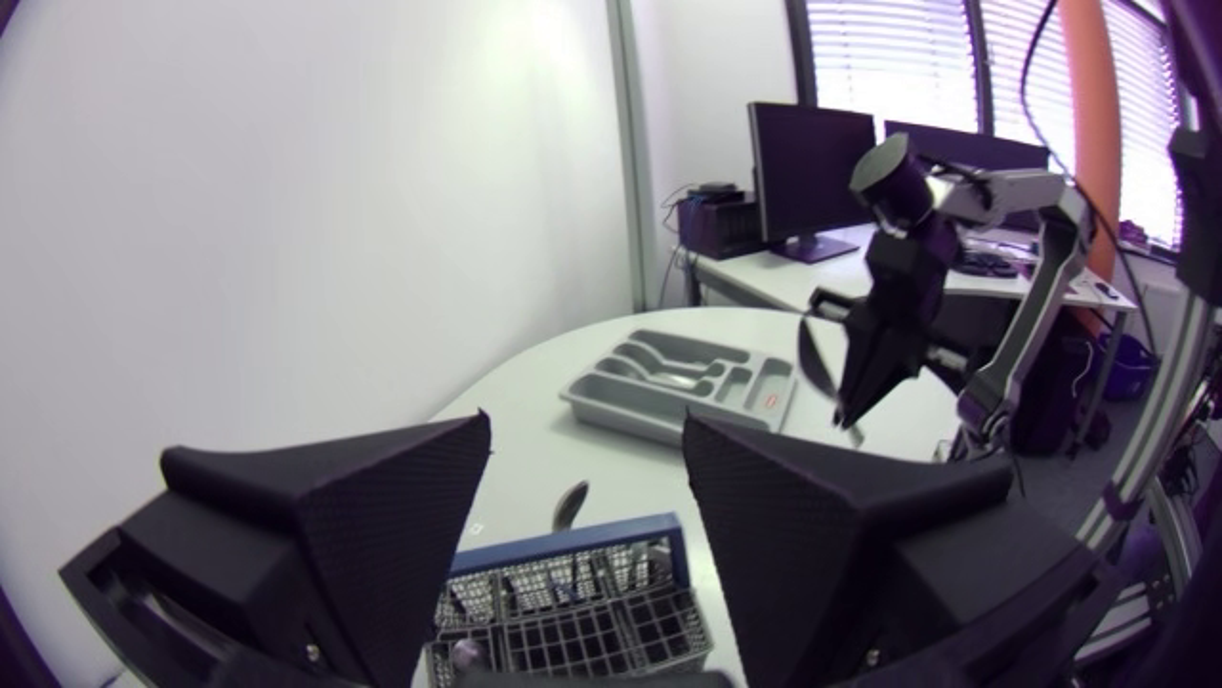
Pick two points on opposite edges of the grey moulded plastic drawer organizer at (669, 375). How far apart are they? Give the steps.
Real size: about 35.6 cm
Edges: (586, 370), (782, 413)
Size in the image = sqrt((782 - 586)^2 + (413 - 370)^2) = 201 px
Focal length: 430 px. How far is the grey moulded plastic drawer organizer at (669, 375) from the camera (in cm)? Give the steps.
Distance from the camera = focal length * real size / size in the image = 430 * 35.6 / 201 = 76.2 cm
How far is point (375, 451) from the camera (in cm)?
6.2
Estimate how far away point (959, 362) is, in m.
0.229
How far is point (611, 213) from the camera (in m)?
1.425
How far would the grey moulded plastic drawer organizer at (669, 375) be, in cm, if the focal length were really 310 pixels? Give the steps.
Distance from the camera = focal length * real size / size in the image = 310 * 35.6 / 201 = 54.9 cm
